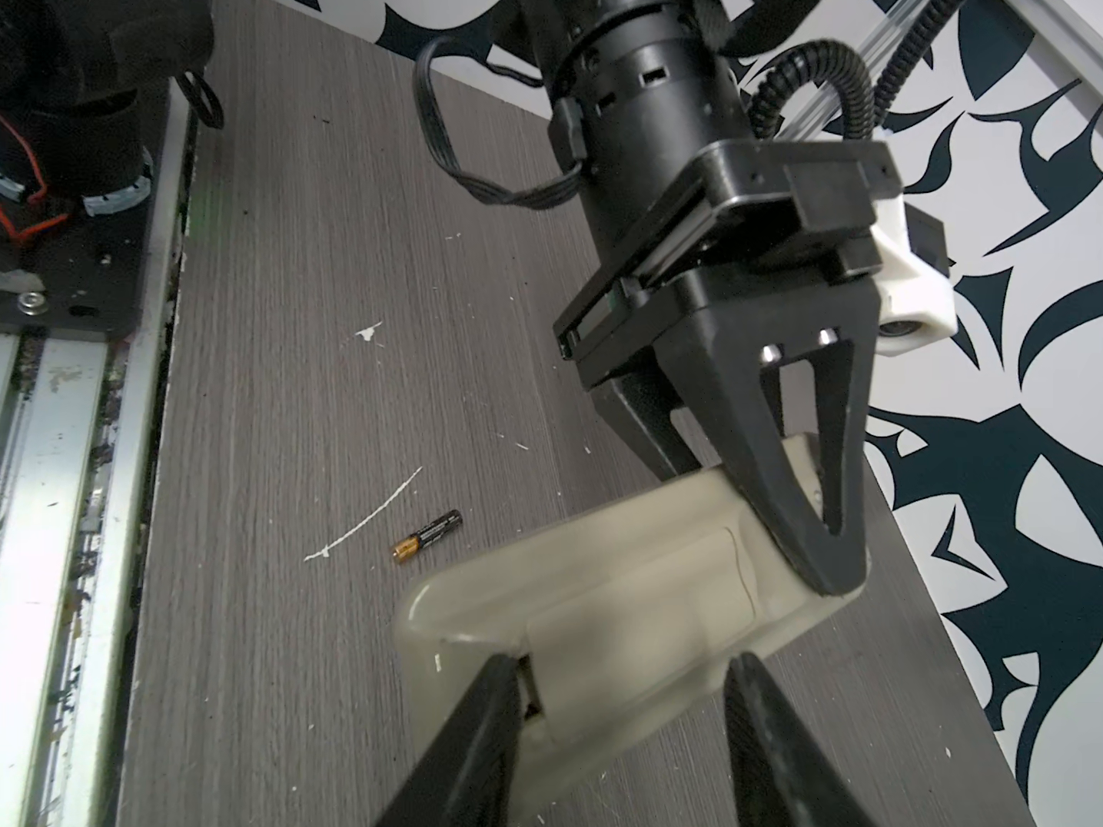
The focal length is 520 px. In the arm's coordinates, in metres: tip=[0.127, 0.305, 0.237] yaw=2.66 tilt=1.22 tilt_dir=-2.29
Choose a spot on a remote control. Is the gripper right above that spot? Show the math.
Remote control: at (623, 580)
Where the gripper would land: (577, 694)
Error right in the picture ~ 0.007 m
Error up in the picture ~ 0.021 m
Picture right, in the arm's axes = (cos(yaw), sin(yaw)) = (cos(2.66), sin(2.66)) = (-0.886, 0.463)
Picture up, in the arm's axes = (-sin(yaw), cos(yaw)) = (-0.463, -0.886)
Move = error right * picture right + error up * picture up = 0.007 * (-0.886, 0.463) + 0.021 * (-0.463, -0.886) = (-0.016, -0.015) m
Target = tip + move = (0.127, 0.305) + (-0.016, -0.015) = (0.111, 0.290) m
Length of the move = sqrt((-0.016)**2 + (-0.015)**2) = 0.022 m
Lined up (within 0.02 m)? 0.022 >= 0.02, so no
